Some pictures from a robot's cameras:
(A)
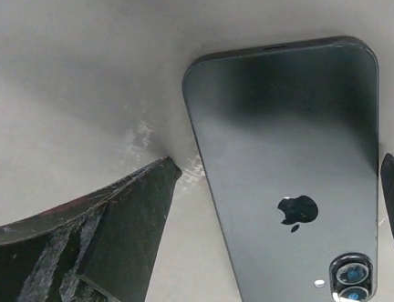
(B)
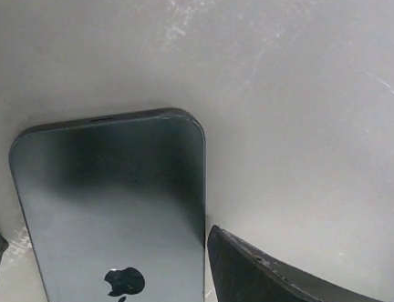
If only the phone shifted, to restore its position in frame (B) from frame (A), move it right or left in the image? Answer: left
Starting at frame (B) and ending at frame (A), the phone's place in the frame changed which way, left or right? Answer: right
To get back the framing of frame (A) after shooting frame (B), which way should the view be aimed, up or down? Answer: down
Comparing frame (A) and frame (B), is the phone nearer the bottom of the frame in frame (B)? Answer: yes
